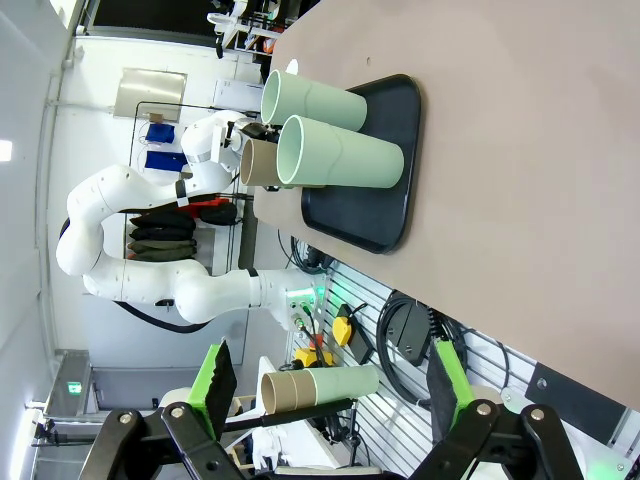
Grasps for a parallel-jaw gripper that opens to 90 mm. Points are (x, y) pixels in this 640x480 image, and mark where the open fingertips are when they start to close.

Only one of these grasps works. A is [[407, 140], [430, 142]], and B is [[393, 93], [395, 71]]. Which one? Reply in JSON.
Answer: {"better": "B", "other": "blocked"}

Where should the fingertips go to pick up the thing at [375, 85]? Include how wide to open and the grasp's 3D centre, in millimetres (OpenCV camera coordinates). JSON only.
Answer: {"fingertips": [[374, 258], [377, 237]], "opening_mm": 33, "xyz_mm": [81, 1, 538]}

